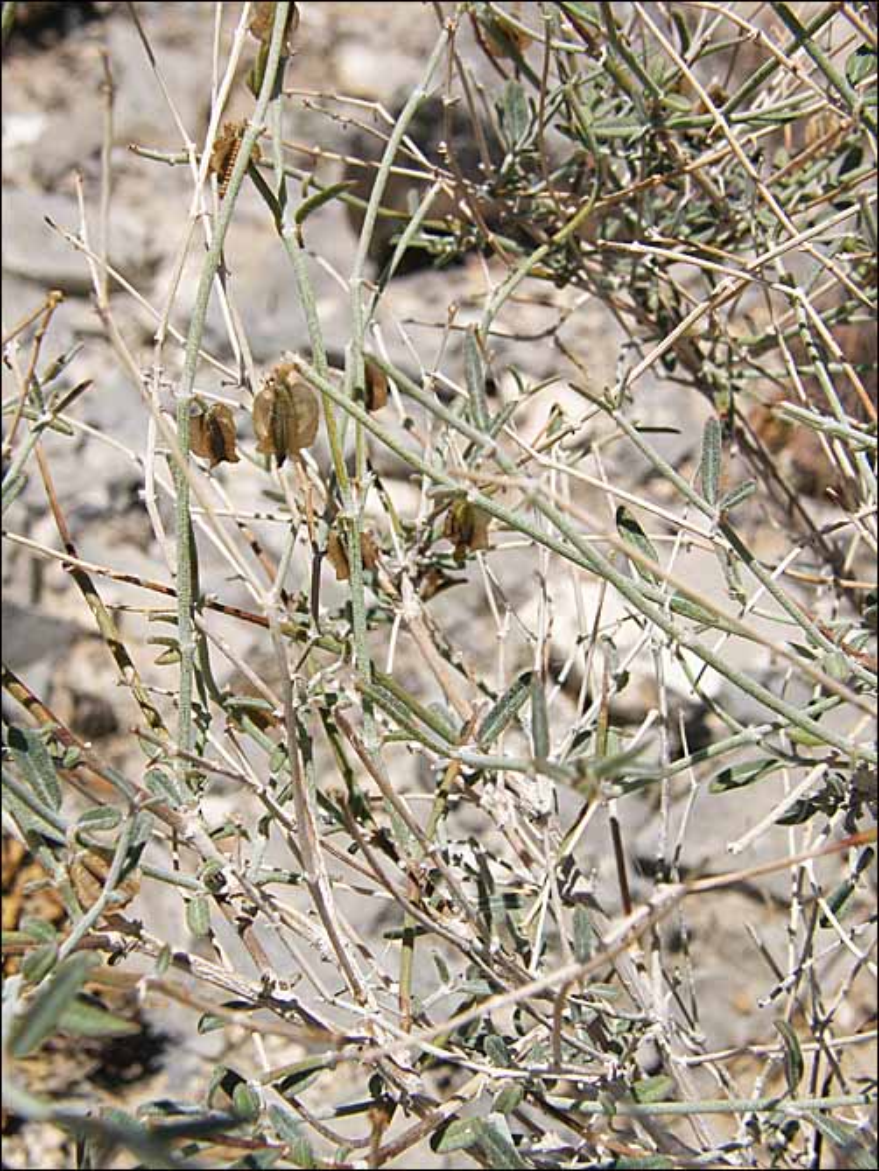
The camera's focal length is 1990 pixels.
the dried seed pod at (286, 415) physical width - 0.4 inches
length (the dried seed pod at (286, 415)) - 0.6 inches
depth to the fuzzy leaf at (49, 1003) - 9.2 inches
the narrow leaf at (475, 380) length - 0.6 inches
